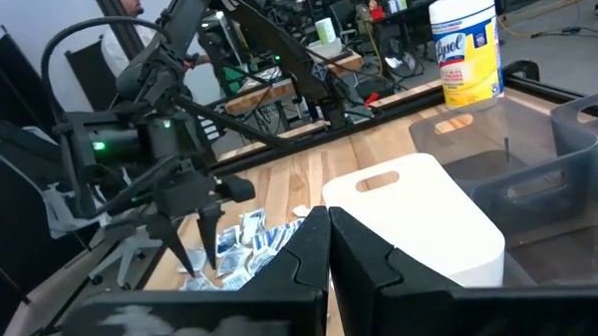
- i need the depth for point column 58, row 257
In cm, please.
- 276.7 centimeters
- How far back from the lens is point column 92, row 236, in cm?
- 304.0 centimeters
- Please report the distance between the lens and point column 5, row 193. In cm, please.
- 248.6 centimeters
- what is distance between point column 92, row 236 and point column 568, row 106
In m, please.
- 3.566 meters
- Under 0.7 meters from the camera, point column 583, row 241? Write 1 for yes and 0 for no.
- 1
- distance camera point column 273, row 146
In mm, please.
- 803 millimeters
